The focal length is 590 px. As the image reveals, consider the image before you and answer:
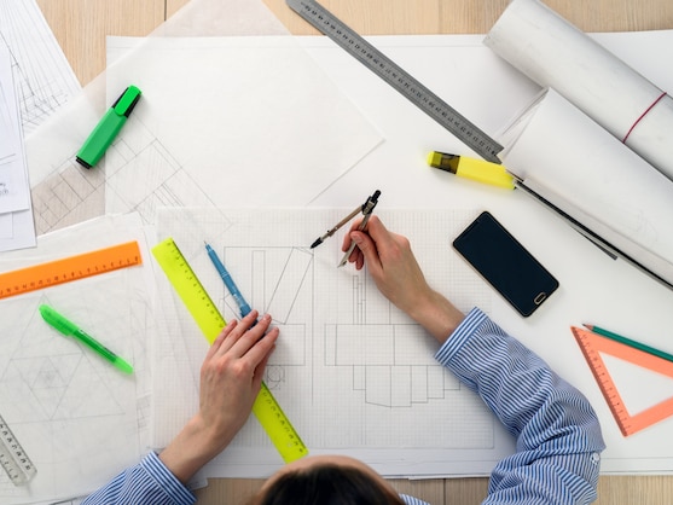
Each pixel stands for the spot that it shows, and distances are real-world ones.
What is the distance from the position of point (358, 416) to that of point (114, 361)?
15.0 inches

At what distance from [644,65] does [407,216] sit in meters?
0.44

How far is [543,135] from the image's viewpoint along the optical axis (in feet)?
2.78

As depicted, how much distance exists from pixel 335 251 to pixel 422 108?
0.26 metres

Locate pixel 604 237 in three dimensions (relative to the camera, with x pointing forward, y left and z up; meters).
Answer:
(0.89, -0.40, 0.02)

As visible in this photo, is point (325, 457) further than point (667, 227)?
No

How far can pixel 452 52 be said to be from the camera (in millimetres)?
939

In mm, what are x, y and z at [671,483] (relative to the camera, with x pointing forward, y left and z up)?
(911, -511, -353)

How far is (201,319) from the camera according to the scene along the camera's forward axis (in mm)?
913

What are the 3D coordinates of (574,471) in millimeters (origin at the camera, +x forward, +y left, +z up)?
(807, -323, -297)

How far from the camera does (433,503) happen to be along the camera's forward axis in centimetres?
90

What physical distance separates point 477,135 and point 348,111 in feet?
0.68

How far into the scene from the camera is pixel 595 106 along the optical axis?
0.86 metres

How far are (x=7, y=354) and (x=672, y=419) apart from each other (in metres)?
1.02

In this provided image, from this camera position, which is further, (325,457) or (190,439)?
(190,439)

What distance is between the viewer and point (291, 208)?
0.92 meters

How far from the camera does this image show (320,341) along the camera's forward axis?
913 mm

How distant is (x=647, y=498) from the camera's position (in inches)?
35.8

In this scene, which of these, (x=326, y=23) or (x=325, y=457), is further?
(x=326, y=23)

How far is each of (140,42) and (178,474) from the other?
25.9 inches

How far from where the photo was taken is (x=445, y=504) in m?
0.90
